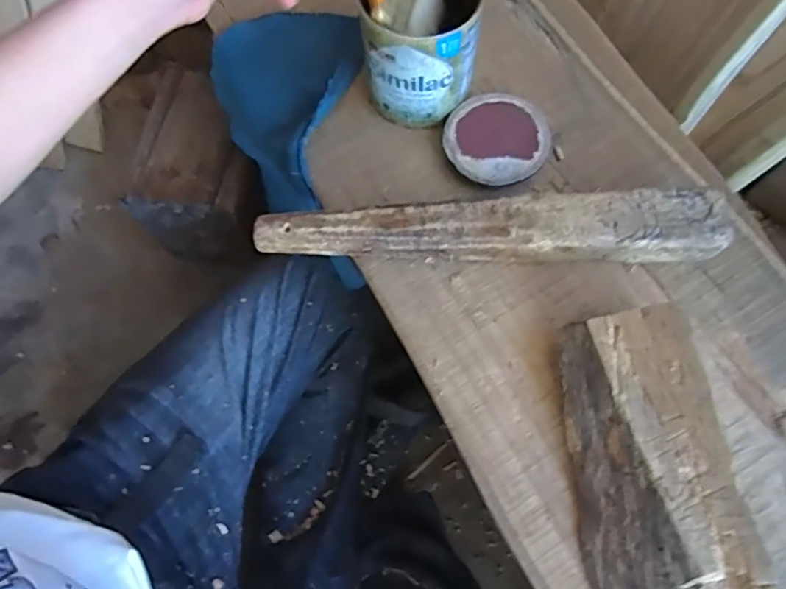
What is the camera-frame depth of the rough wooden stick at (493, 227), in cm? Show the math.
Edge pixels: (253, 224), (733, 224)
Real size parallel to the image plane ≈ 39.8 cm
Size in pixels = 733 − 253 = 480 px
Focal length ≈ 530 px
Distance from the camera = focal length × real size ÷ size in pixels = 530 × 39.8 ÷ 480 = 43.9 cm
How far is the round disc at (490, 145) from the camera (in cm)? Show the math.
Edge pixels: (441, 139), (551, 139)
Real size parallel to the image plane ≈ 10.1 cm
Size in pixels = 551 − 441 = 110 px
Distance from the camera = focal length × real size ÷ size in pixels = 530 × 10.1 ÷ 110 = 48.7 cm
